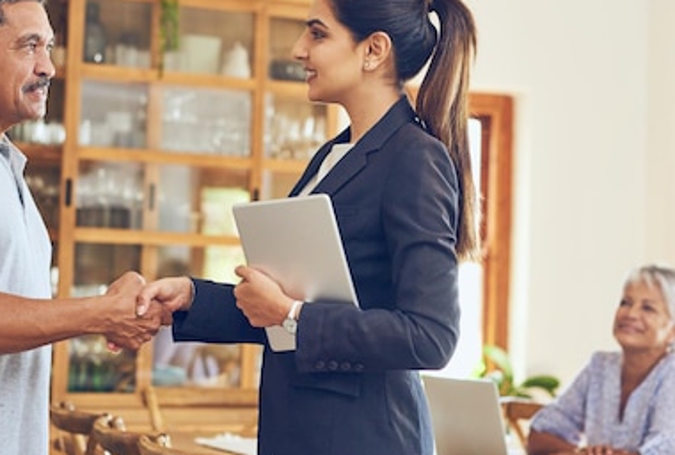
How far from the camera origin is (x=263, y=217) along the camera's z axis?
6.61 feet

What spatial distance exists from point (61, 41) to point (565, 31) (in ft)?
7.38

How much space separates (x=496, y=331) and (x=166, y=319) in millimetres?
4229

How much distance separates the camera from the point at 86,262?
5276 millimetres

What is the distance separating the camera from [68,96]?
16.9ft

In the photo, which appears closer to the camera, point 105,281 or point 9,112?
point 9,112

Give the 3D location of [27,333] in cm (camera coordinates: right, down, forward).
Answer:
(-41, 14, 193)

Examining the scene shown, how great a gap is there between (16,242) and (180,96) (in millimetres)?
3410

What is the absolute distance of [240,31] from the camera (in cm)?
548

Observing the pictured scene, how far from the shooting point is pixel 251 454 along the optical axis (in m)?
3.57

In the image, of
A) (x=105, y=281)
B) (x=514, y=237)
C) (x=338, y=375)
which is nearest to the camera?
(x=338, y=375)

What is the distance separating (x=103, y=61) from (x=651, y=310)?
2.29 metres

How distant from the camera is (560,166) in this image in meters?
6.31

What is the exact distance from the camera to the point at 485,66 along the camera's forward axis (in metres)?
6.21

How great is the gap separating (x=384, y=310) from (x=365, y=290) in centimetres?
9

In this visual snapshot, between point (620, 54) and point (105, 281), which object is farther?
point (620, 54)

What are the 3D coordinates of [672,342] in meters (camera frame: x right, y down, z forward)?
(0.89, 0.30, 3.94)

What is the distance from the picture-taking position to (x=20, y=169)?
216 centimetres

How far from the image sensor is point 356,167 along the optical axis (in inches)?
80.2

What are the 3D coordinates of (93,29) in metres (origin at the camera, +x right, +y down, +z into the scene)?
(-0.87, -0.71, 5.25)

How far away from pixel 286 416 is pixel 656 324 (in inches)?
83.4

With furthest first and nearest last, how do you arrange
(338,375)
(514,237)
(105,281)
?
(514,237) → (105,281) → (338,375)
